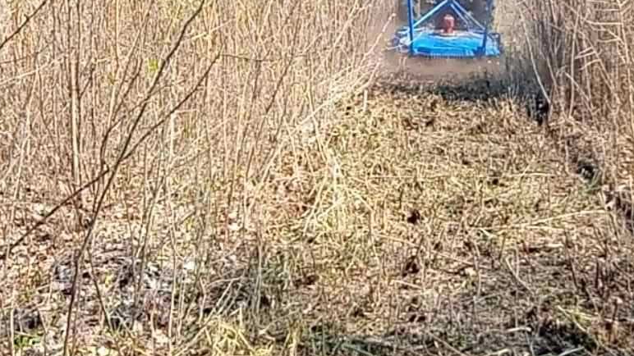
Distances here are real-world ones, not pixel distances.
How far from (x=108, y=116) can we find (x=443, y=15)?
7630mm

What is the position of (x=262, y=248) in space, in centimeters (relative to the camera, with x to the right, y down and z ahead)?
(-23, 30, 443)

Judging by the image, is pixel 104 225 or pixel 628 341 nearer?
pixel 628 341

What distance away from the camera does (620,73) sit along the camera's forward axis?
7227 millimetres

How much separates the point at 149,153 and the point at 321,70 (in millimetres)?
1824

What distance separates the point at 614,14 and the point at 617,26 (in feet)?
0.66

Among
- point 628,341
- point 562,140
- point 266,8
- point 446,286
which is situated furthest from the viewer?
point 562,140

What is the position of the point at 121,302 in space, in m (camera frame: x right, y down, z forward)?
(-0.77, 0.49, 4.17)

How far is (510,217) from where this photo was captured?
560 cm

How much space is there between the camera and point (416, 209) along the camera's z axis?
226 inches

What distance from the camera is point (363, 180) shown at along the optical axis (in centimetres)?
616

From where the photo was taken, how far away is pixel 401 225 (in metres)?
5.46

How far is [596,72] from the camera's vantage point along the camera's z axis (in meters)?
7.87

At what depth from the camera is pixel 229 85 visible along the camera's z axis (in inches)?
215

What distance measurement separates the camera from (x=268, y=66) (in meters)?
5.77

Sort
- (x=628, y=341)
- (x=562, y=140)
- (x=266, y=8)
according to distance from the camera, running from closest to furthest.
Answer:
(x=628, y=341)
(x=266, y=8)
(x=562, y=140)

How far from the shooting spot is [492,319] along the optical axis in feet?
13.8

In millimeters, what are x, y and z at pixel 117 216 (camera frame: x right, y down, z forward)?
(-1010, 195, 5365)

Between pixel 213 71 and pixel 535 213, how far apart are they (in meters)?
1.95

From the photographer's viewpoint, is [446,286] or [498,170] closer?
[446,286]

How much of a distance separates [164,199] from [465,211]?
6.51 feet

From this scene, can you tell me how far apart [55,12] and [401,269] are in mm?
1967

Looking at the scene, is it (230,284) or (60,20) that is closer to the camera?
(230,284)
